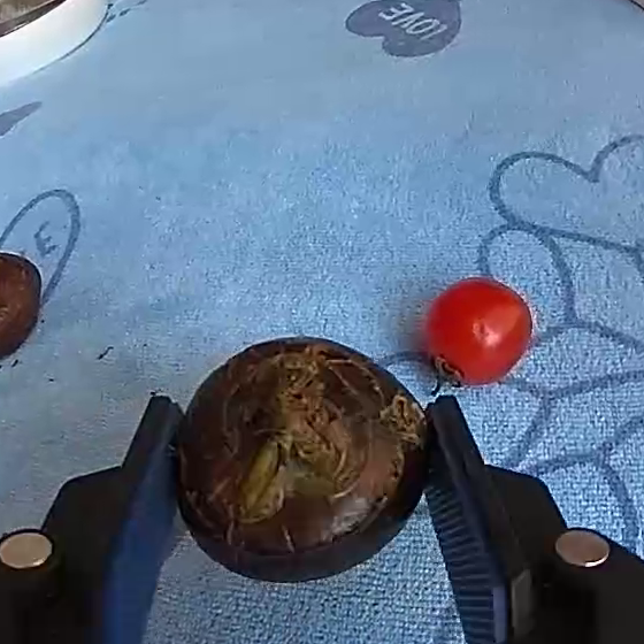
Considering only horizontal position, should the cherry tomato at (477, 328) be moved right or left to be centred in the frame? Answer in JSON.
Answer:
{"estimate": "left"}
Is the 0.05 m opening of the gripper too small for the cherry tomato at (477, 328)? Answer in JSON.
Answer:
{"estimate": false}
